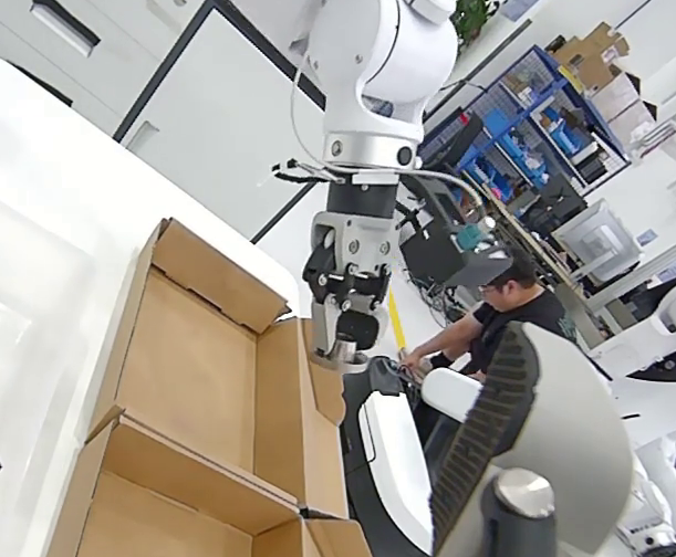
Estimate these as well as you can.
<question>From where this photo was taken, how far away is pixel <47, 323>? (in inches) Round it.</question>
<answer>19 in</answer>
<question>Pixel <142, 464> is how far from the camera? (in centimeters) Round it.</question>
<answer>44 cm</answer>
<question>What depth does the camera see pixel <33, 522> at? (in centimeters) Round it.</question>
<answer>36 cm</answer>
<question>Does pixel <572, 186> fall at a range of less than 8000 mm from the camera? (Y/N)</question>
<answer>Y</answer>
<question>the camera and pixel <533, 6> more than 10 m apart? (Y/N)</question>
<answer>N</answer>
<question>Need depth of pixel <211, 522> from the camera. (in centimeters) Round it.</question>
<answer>49 cm</answer>
